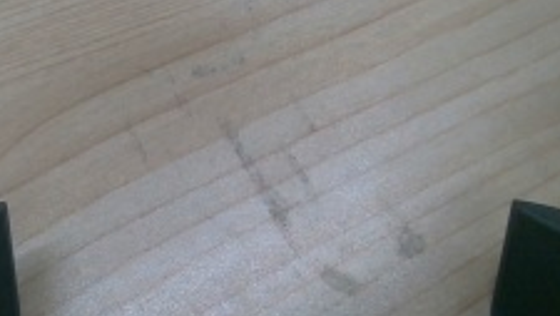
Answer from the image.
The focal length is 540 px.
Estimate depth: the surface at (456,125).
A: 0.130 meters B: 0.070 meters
A
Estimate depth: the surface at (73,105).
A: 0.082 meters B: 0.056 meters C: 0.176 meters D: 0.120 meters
D
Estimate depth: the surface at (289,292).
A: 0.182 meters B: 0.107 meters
B
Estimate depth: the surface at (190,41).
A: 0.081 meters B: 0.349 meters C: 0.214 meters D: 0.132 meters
D
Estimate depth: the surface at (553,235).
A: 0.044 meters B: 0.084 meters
B
